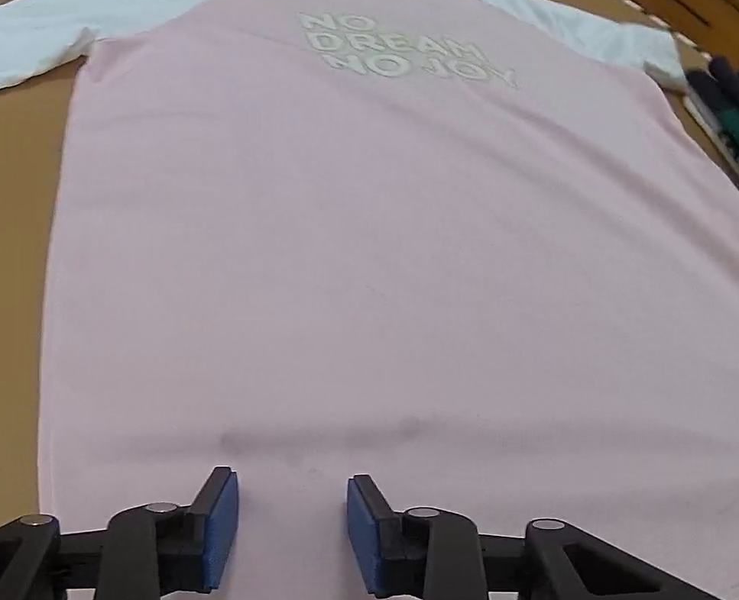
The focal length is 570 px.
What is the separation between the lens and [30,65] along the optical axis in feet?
0.91

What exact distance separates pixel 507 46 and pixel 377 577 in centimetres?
41.9

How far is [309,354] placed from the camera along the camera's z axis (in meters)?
0.20

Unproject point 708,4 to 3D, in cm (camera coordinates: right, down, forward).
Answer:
(68.5, -59.0, 87.6)

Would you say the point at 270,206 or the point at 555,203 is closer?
the point at 270,206

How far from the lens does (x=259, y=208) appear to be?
0.24 metres

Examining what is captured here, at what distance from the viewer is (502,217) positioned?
278 millimetres

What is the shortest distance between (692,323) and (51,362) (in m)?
0.29

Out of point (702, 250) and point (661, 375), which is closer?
point (661, 375)

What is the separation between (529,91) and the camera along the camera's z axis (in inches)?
14.82

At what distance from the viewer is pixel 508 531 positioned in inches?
6.87

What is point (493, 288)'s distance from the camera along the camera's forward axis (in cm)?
24.6

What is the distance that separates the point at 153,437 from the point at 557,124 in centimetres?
31.2

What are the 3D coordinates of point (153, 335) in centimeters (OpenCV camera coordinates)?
(-7.4, 1.2, 18.9)

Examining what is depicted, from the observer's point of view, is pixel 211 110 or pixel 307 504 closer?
pixel 307 504

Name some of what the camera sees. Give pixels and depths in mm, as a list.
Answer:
- pink T-shirt (364,247): 241 mm

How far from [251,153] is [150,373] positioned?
0.13m

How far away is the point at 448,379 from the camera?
20.9 cm
